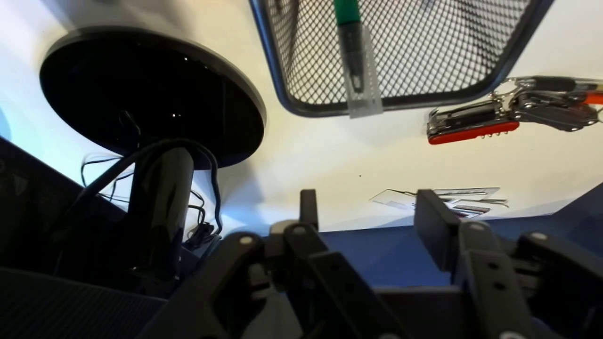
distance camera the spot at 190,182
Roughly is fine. The camera is 325 mm from the spot at 190,182.
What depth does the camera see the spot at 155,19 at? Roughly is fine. About 243 mm from the camera.
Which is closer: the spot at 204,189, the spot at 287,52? The spot at 287,52 is closest.
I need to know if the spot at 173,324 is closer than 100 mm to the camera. yep
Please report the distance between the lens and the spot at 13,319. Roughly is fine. It's 150 mm away.
